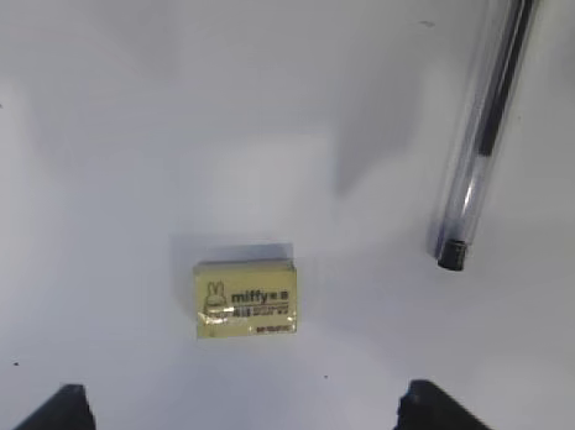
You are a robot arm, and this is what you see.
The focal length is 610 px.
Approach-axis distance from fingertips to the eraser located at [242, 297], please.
0.064 metres
